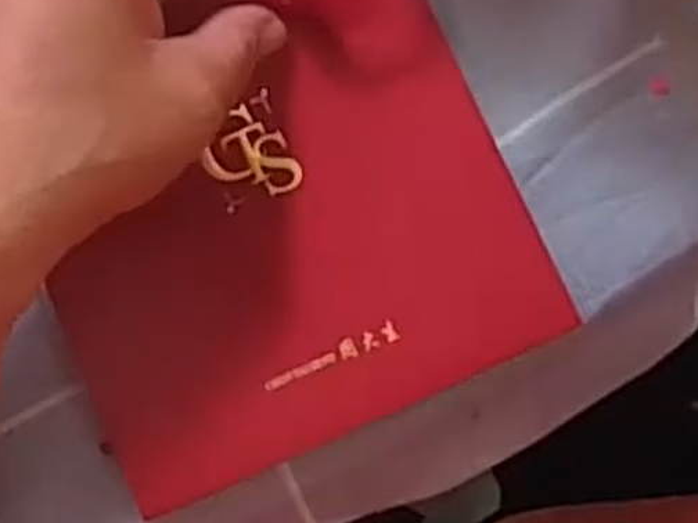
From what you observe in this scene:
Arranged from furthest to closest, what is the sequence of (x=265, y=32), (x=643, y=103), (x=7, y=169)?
1. (x=643, y=103)
2. (x=265, y=32)
3. (x=7, y=169)

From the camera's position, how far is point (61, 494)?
31.9cm

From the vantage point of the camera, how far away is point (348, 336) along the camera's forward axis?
1.036ft

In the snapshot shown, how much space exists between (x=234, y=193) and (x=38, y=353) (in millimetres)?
78

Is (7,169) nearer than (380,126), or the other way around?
(7,169)

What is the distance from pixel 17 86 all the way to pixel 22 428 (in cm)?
11.1

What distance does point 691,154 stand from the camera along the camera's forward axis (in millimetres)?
340

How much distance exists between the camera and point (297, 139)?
1.060 feet

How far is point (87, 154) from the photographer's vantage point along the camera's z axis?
0.26 metres

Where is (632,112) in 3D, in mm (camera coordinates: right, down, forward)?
(87, -46, 341)

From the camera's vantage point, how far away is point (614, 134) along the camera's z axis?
33.9cm

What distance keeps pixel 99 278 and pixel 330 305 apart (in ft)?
0.23

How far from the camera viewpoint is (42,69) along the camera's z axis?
25.4cm

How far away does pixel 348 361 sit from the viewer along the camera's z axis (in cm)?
31.4

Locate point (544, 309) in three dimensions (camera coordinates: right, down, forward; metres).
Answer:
(0.057, 0.014, 0.319)

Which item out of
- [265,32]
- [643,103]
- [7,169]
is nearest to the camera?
[7,169]

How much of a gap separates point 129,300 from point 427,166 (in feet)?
0.32

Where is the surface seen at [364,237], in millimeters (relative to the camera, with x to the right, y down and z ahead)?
(5, -7, 321)

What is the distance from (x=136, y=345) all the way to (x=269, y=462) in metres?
0.05

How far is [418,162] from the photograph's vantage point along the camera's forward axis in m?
0.32

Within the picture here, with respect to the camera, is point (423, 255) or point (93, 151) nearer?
point (93, 151)

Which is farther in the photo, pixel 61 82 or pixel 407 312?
pixel 407 312

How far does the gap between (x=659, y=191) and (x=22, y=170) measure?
19.3cm
